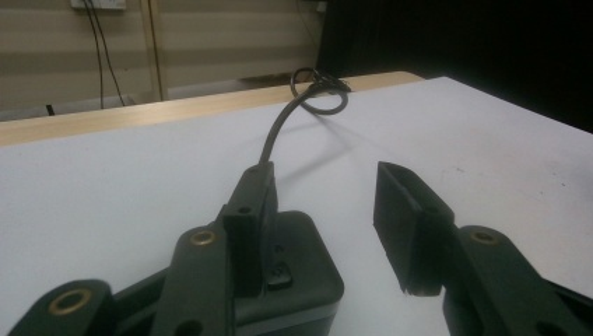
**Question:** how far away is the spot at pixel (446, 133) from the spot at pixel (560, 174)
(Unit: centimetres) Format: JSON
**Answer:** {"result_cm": 13.8}

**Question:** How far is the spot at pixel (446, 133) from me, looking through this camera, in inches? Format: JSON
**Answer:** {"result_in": 16.7}

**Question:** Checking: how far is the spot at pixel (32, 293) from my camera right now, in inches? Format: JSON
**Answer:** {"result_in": 7.0}

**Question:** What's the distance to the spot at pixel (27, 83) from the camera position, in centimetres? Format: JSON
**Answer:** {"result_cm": 108.4}

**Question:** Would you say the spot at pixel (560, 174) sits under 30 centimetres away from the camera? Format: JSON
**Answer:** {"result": false}

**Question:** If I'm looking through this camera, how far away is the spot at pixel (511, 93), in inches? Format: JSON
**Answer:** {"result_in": 32.5}

